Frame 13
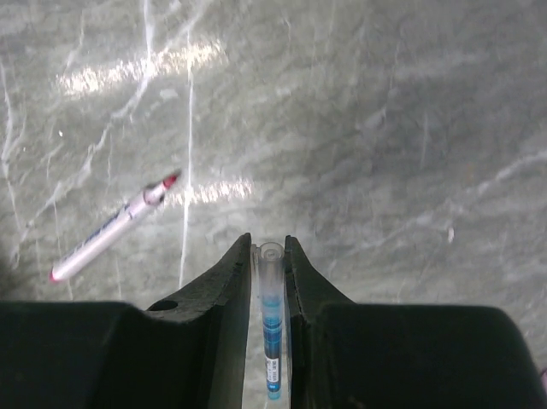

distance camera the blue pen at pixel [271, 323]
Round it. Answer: 16 cm
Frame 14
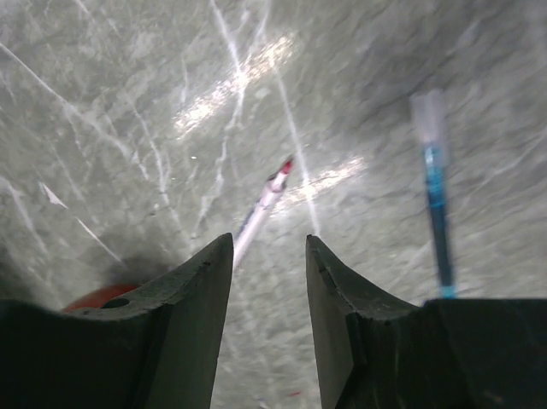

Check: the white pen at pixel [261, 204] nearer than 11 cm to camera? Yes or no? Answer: no
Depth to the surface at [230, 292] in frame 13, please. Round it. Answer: 9 cm
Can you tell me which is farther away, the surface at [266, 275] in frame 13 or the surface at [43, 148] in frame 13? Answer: the surface at [43, 148] in frame 13
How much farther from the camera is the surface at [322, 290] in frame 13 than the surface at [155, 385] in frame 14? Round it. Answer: 2 cm
